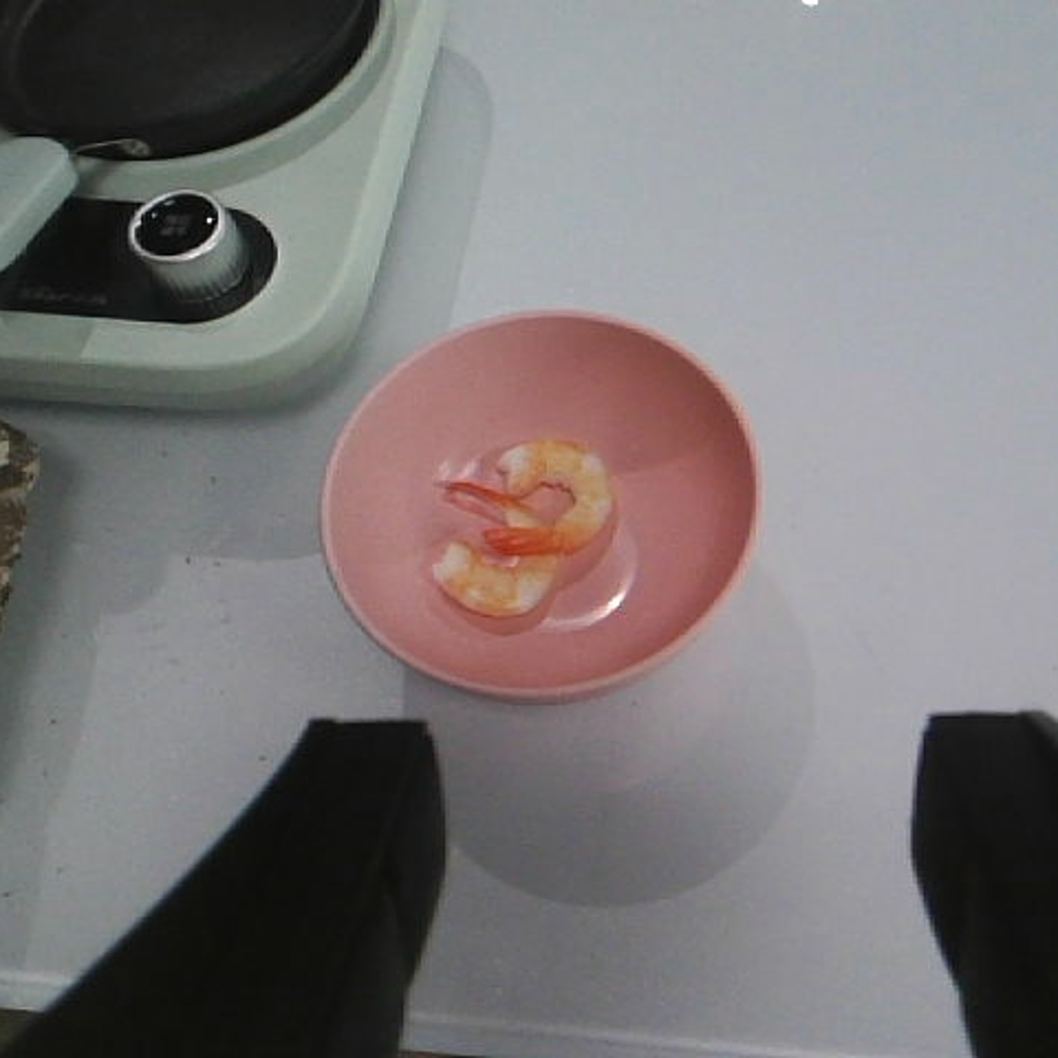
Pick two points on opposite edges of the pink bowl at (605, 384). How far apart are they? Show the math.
Real span ≈ 13.1 cm
Edge pixels: (322, 505), (757, 505)
Span in pixels = 757 - 322 = 435 px
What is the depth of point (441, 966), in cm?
31.9
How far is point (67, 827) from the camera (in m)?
0.340
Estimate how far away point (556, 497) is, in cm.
37.9
